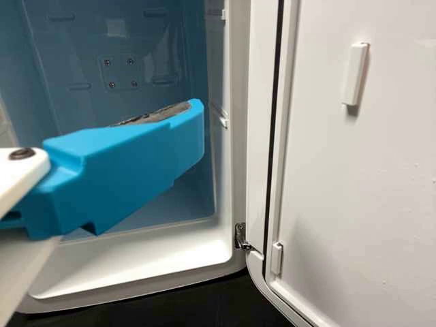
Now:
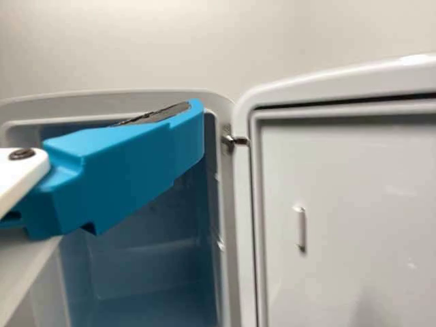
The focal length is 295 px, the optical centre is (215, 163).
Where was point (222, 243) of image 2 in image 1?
[225, 116]
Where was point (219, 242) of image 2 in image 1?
[221, 117]
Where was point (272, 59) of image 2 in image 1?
out of view
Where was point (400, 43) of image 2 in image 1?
out of view
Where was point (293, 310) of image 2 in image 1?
[320, 193]
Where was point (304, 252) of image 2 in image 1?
[353, 114]
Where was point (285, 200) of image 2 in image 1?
[335, 33]
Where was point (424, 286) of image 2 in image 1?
out of view
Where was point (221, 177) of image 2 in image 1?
[229, 12]
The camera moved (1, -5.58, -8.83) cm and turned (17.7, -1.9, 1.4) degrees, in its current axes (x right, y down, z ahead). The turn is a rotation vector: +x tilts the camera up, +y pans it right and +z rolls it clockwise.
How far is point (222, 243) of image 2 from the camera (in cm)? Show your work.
In image 1: (225, 116)
Lens distortion: small
With the camera's turn undone = (225, 116) rotated by (-17.7, 1.9, -1.4) degrees = (235, 208)
Disparity in y = 208 - 243 = -35 px
Pixels from centre = 208 - 163 = 45 px
Depth = (focal length * move down - pixels from centre * move ahead) / disparity = (295 * (-5.58) - 45 * (-8.83)) / (-35) = (-1646.1 - (-397.35)) / (-35) = -1248.75 / (-35) = 35.7 cm
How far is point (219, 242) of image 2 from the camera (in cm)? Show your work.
In image 1: (221, 117)
Lens distortion: small
With the camera's turn undone = (221, 117) rotated by (-17.7, 1.9, -1.4) degrees = (231, 209)
Disparity in y = 209 - 242 = -33 px
Pixels from centre = 209 - 163 = 46 px
Depth = (focal length * move down - pixels from centre * move ahead) / disparity = (295 * (-5.58) - 46 * (-8.83)) / (-33) = (-1646.1 - (-406.18)) / (-33) = -1239.92 / (-33) = 37.6 cm
